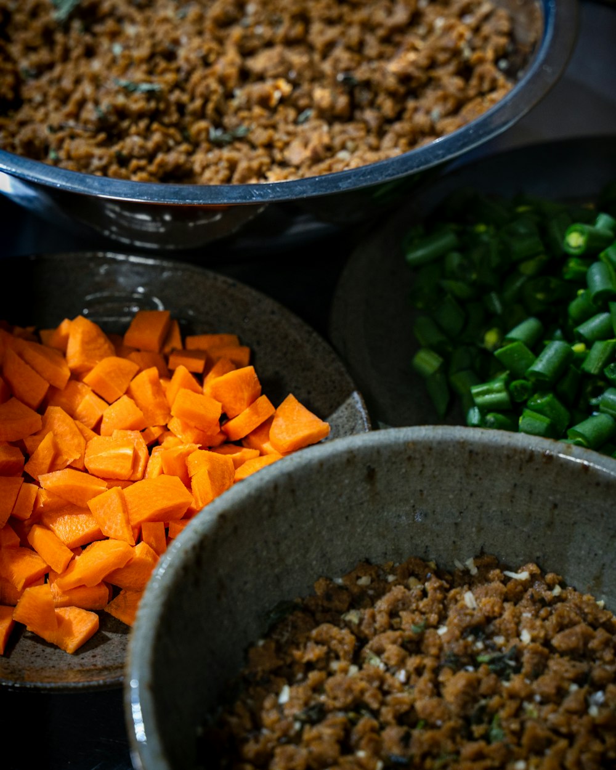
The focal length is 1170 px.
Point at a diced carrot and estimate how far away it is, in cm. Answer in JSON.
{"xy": [95, 563], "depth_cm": 27.7}
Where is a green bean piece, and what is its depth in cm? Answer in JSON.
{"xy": [430, 247], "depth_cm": 35.3}
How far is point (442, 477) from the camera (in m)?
0.270
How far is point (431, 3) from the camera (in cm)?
39.3
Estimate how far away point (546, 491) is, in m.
0.267
